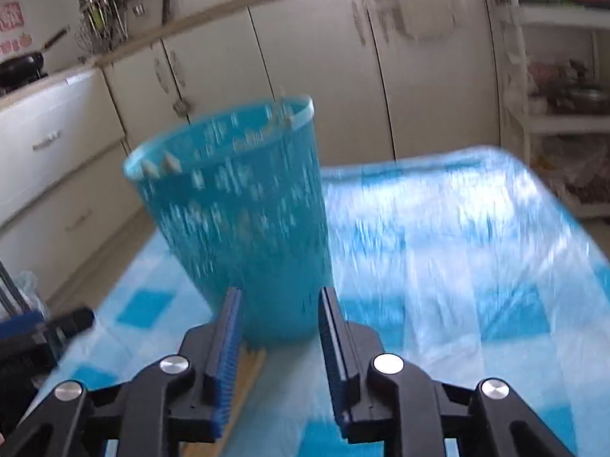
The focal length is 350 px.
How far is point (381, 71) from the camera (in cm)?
98.8
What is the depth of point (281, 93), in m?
1.137
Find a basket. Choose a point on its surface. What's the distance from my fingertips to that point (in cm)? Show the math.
Where the fingertips would meet: at (284, 309), depth ≈ 12.9 cm
Basket: at (232, 189), depth ≈ 18.3 cm
Ahead = object depth − fingertip depth = 18.3 − 12.9 = 5.4 cm
Right of the fingertips ≈ -2.7 cm
Down from the fingertips ≈ -4.9 cm
Distance = √(ahead² + right² + down²) = √(5.4² + (-2.7)² + (-4.9)²) = 7.8 cm
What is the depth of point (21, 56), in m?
1.100
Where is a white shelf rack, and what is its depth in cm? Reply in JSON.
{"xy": [515, 16], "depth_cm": 57.9}
